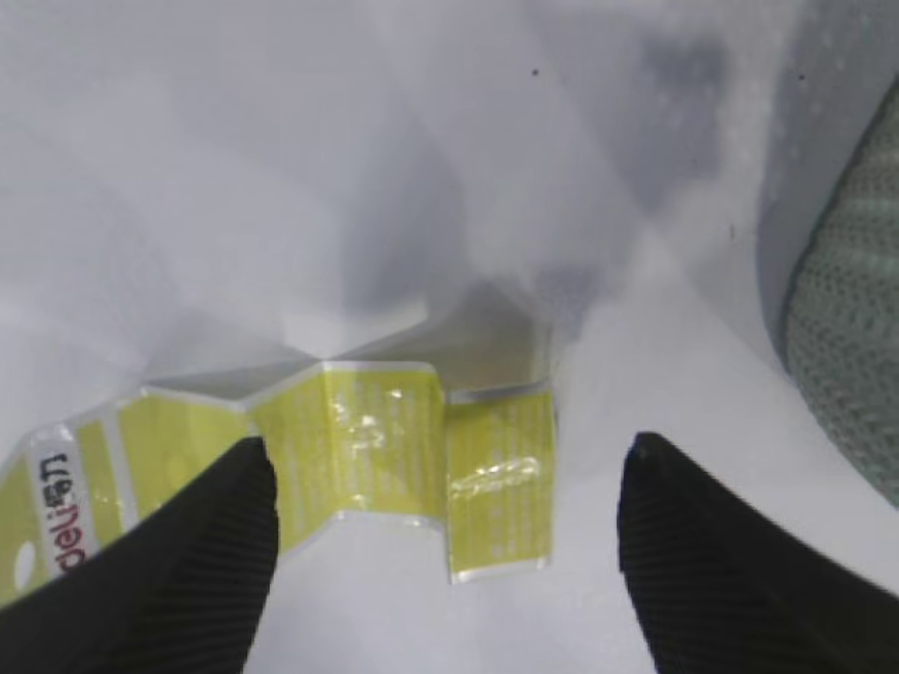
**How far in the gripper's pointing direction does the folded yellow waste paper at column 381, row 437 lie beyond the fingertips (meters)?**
about 0.026 meters

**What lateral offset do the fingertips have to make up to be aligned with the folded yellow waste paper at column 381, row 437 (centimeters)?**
left by 1.4 centimeters

